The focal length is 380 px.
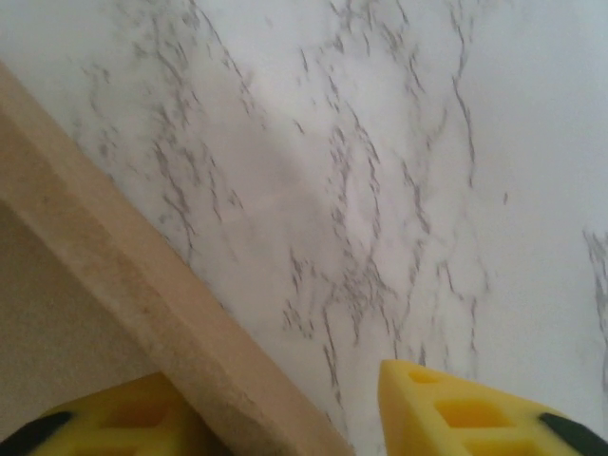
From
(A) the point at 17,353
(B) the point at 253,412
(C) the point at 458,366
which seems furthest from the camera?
(C) the point at 458,366

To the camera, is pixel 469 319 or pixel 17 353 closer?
pixel 17 353

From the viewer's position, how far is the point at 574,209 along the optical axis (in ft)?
0.434

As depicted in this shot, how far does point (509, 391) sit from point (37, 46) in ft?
0.572

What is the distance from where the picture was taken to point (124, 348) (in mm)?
93

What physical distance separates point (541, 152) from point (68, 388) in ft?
0.529

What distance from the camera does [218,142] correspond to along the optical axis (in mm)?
108

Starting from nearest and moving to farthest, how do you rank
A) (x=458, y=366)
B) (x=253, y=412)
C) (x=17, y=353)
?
(x=253, y=412) < (x=17, y=353) < (x=458, y=366)

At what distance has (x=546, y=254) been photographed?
0.422 ft

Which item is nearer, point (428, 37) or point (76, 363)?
point (76, 363)

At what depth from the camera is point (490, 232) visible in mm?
125

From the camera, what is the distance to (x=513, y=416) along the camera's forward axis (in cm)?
6.2

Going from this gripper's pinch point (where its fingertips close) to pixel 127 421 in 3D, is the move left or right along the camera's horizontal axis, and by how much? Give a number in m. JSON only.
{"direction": "left", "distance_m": 0.033}

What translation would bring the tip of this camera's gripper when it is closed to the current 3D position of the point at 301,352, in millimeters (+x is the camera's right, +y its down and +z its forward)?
(-1, -1, 15)

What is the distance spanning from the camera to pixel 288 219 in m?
0.111

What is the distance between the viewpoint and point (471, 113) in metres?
0.126

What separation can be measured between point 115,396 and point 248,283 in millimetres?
45

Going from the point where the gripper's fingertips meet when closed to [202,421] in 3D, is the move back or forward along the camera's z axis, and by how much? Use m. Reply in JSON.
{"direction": "back", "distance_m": 0.026}

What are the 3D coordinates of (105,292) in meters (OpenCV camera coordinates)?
(-0.033, 0.010, 0.063)

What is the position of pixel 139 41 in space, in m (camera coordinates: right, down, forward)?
(-0.047, -0.054, 0.105)

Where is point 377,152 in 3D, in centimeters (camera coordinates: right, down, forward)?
(2.3, -2.5, 11.8)

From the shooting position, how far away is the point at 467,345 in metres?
0.120

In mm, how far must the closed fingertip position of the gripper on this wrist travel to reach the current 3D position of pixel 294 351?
15

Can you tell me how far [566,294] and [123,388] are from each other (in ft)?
0.457

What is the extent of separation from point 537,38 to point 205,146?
0.125 meters

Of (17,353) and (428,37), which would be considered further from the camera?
(428,37)
